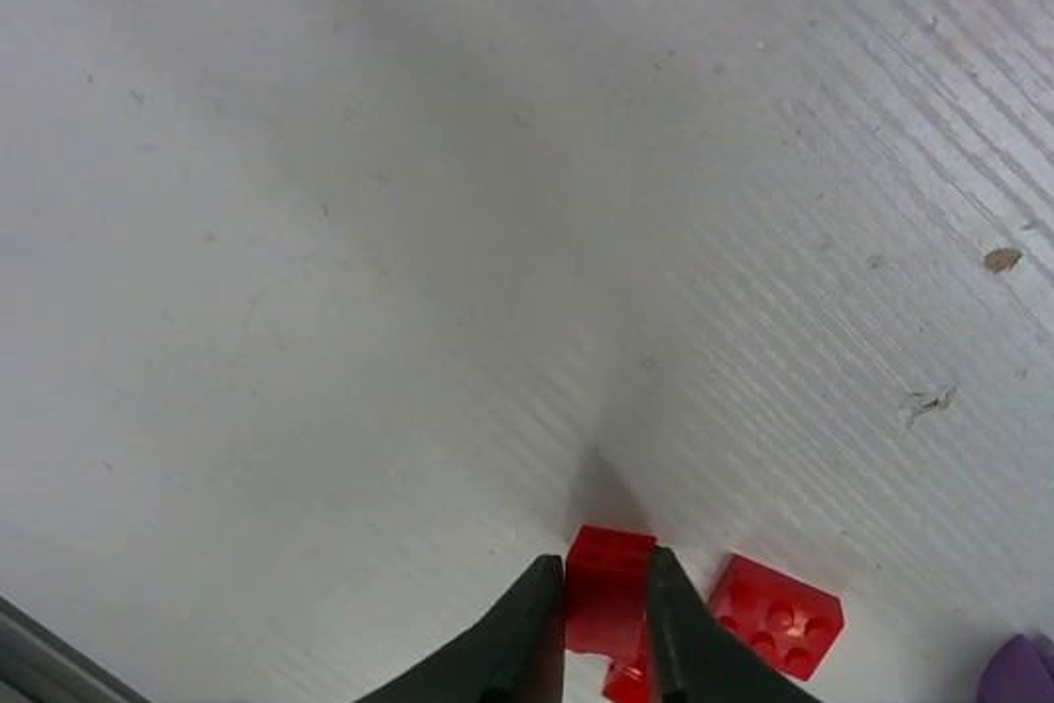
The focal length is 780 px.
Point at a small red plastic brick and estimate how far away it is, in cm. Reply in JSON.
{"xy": [781, 617], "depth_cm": 15.0}
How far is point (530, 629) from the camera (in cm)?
11.2
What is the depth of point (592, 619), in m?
0.146
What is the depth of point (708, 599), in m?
0.113
